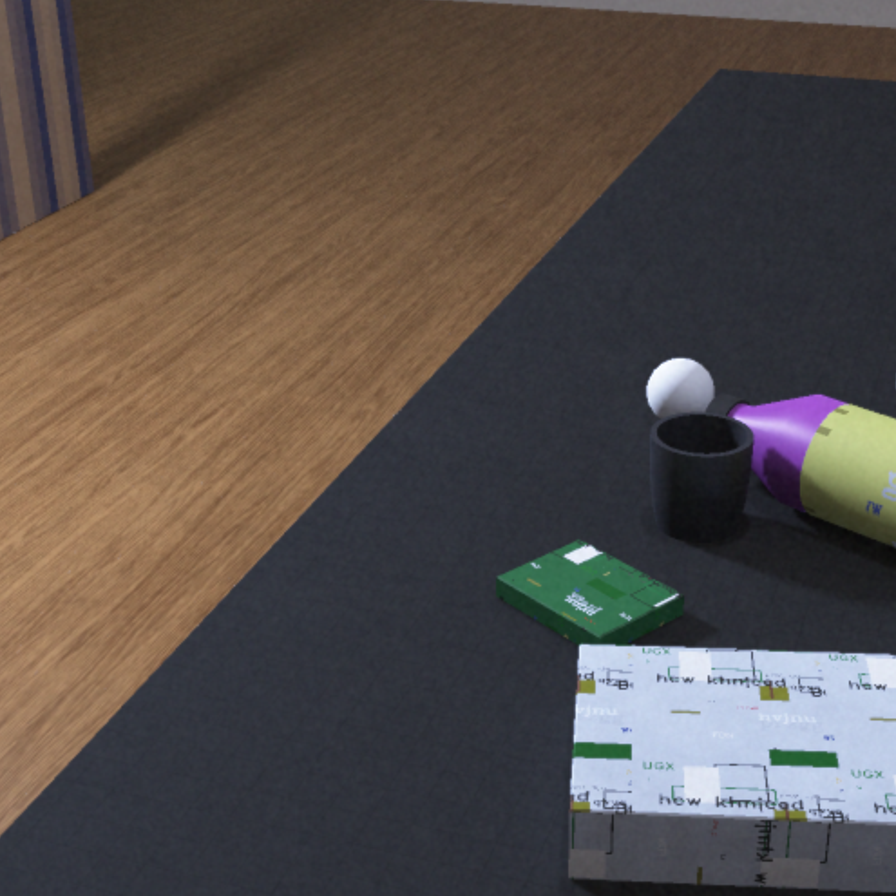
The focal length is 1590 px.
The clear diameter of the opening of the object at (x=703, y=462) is 4.7 centimeters.
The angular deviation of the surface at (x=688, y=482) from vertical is 2 deg.
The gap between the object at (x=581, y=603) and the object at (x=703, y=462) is 4.8 centimeters.
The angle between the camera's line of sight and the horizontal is 26 deg.
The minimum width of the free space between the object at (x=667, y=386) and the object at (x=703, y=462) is 7.9 centimeters.
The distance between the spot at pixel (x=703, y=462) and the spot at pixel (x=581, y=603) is 10.4 centimeters.
